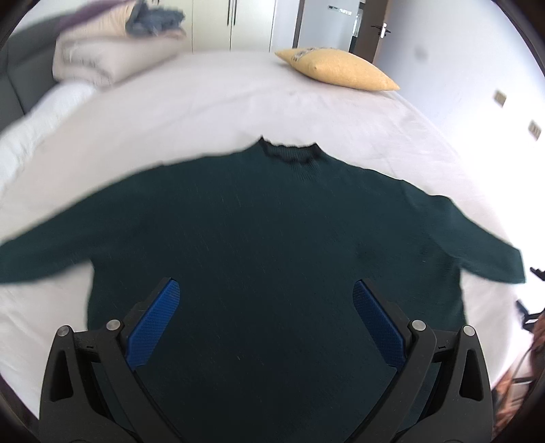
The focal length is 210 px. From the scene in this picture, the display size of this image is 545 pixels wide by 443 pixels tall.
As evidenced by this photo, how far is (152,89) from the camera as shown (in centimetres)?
68.8

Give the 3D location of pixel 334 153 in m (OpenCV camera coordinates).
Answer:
(0.153, -0.144, 0.426)

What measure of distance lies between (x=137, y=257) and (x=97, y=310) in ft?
0.32

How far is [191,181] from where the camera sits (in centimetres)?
33.6

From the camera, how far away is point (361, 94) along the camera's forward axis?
2.277ft

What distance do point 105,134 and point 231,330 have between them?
0.66m

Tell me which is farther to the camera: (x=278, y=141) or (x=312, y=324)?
(x=278, y=141)

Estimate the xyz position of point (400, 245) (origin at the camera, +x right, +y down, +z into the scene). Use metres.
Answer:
(0.210, 0.041, 0.273)

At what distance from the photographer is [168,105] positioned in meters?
0.57

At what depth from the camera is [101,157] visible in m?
0.41

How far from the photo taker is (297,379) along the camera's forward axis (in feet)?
0.58

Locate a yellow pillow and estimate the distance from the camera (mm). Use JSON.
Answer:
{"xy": [336, 70], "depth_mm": 609}

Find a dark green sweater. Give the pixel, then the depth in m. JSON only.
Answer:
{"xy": [273, 239], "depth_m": 0.281}

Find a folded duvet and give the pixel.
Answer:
[112, 51]

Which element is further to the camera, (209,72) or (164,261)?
(209,72)

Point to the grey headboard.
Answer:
(14, 85)

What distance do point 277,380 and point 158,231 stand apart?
9.69 inches

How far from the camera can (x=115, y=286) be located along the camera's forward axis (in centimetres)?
22.3

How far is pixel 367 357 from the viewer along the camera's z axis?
186 millimetres

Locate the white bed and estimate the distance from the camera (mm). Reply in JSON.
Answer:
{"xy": [204, 102], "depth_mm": 568}

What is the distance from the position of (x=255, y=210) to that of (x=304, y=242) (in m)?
0.09

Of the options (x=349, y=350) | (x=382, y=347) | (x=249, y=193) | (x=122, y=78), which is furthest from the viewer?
(x=122, y=78)
